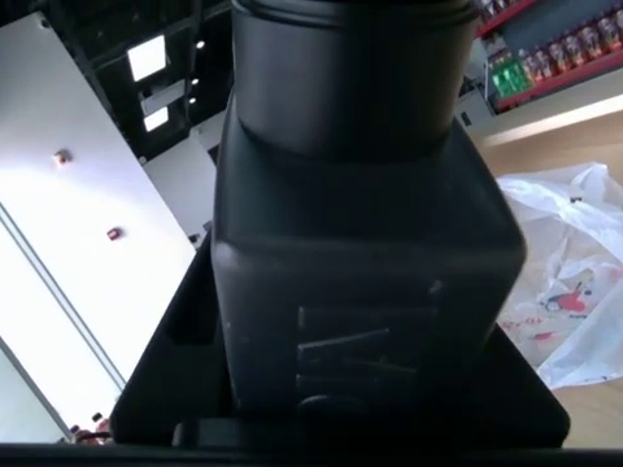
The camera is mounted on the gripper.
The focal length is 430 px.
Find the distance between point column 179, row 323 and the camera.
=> ~78 mm
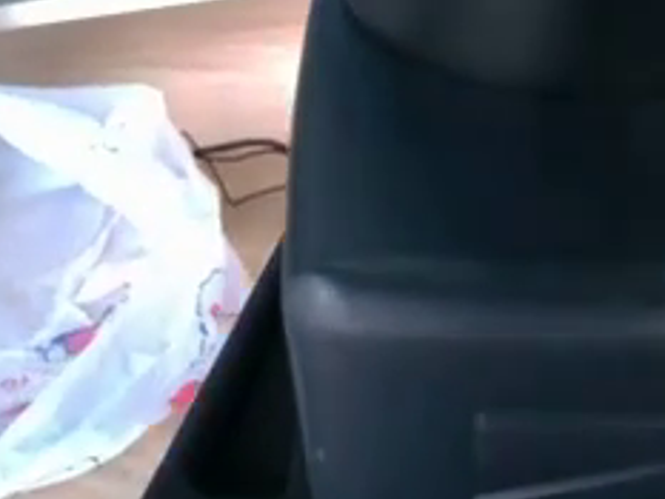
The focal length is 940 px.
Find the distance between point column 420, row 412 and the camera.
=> ~54 mm
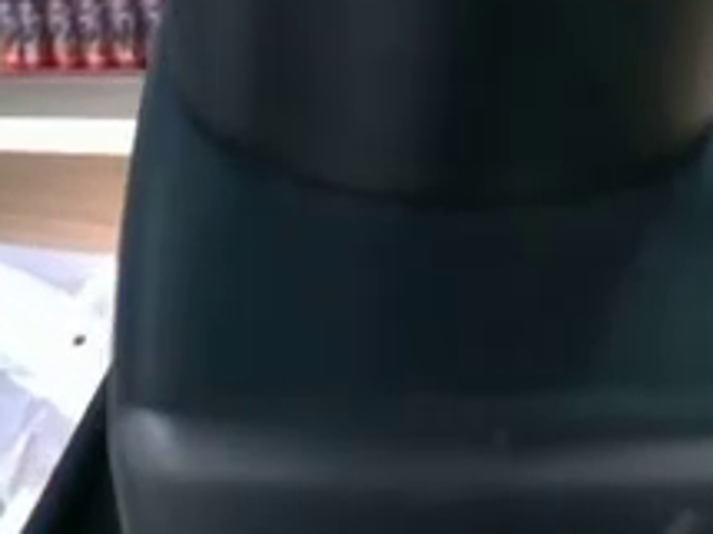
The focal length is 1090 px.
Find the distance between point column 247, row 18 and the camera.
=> ~59 mm
